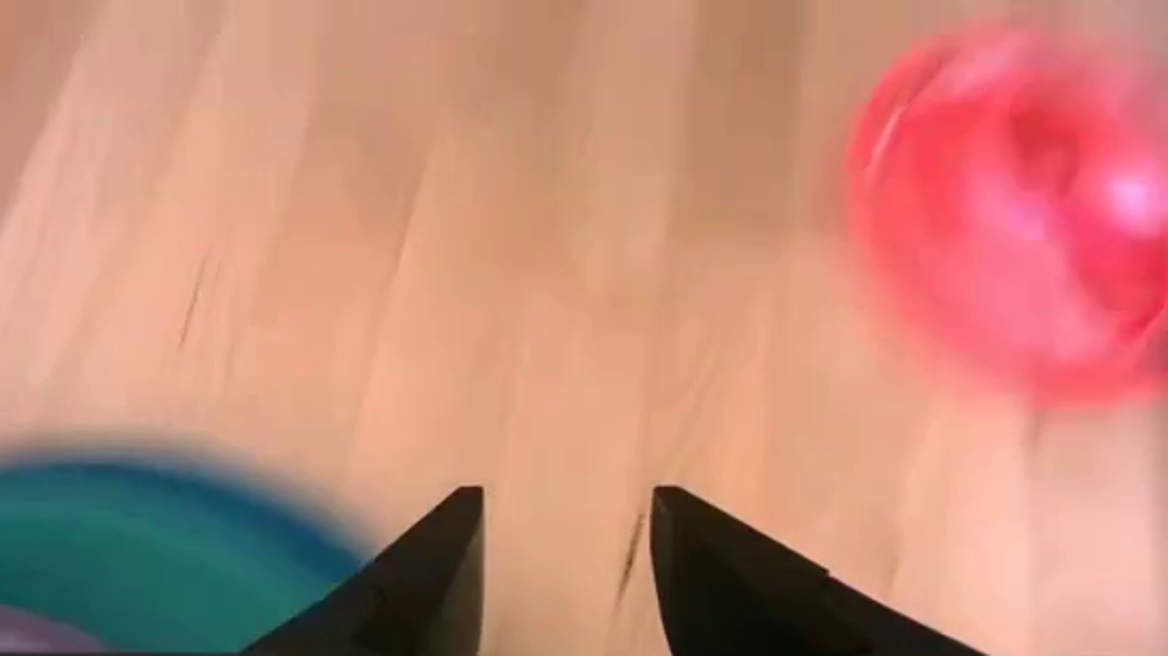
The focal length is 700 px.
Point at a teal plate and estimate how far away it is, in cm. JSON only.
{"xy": [144, 549], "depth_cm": 21.6}
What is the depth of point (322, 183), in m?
0.260
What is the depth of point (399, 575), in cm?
7.3
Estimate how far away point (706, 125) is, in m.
0.279
